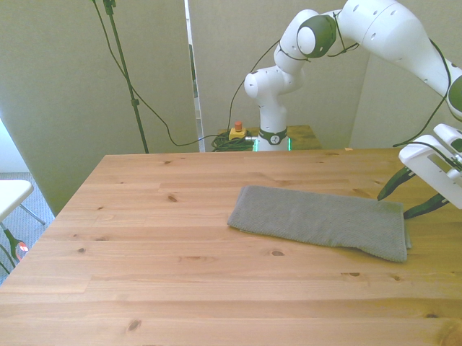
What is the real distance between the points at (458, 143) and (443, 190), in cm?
11.9
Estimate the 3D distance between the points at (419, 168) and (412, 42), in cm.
28.6
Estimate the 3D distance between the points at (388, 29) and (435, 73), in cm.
16.4
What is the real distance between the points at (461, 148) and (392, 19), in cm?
31.4
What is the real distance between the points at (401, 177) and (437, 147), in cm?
9.5
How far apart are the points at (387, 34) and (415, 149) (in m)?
0.27
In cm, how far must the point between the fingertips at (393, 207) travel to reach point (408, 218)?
4.3
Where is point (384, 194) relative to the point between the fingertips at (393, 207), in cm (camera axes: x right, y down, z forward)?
-3.3, -3.3, -2.3
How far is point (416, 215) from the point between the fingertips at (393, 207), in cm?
5.2
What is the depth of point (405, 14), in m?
0.62
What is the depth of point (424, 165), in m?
0.59
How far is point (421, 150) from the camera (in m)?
0.57
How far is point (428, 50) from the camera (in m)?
0.66
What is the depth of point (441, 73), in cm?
66.3
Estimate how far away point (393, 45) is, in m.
0.64
